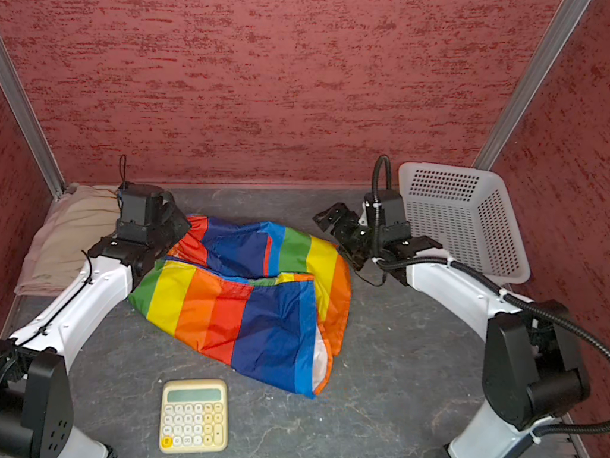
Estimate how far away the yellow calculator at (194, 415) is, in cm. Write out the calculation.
Edges: (160, 415), (228, 415)
Actual size: about 13.0 cm
Size in the image = 228 - 160 = 68 px
Focal length: about 430 px
Depth = focal length * actual size / size in the image = 430 * 13.0 / 68 = 82.2 cm
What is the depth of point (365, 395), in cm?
87.1
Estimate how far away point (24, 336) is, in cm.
46.9
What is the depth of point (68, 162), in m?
1.224
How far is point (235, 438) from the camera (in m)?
0.813
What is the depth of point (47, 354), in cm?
45.0
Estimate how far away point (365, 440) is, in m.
0.815
